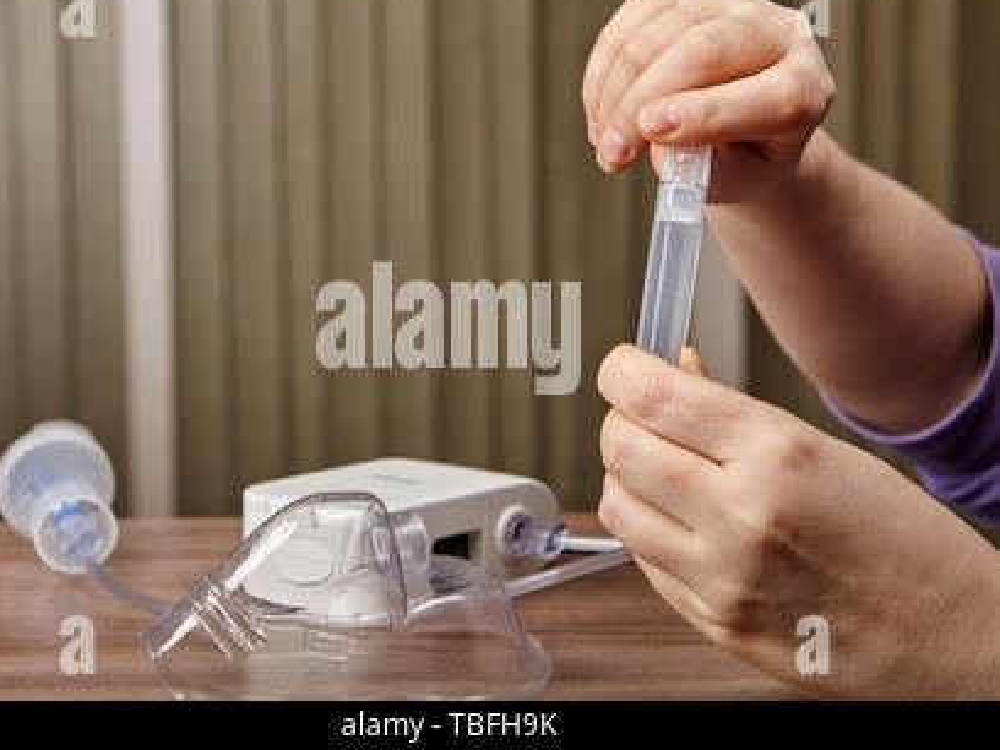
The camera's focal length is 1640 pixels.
Q1. How far back from the lens is the white plastic nebulizer part seen at (60,496)? I need it in m. No need to be exact.
A1. 0.68 m.

Q2. Width across the white plastic nebulizer part seen at (60,496), please. I need it in m. No need to be exact.
A2. 0.05 m.

